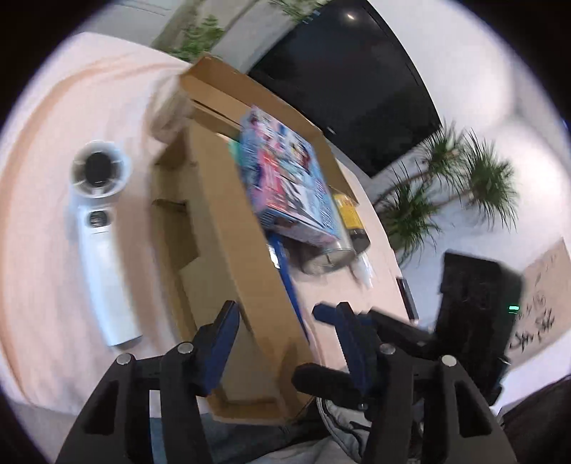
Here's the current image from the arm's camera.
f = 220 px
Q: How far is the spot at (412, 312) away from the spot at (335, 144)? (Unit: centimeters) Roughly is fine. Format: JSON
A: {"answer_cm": 95}
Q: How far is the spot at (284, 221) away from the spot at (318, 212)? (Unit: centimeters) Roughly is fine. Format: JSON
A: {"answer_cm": 7}
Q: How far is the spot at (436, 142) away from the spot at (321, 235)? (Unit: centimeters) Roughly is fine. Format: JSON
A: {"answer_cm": 143}
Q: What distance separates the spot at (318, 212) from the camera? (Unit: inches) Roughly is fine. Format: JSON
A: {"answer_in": 12}
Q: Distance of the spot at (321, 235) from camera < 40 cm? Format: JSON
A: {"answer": true}
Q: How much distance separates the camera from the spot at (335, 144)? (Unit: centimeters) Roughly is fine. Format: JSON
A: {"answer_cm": 113}
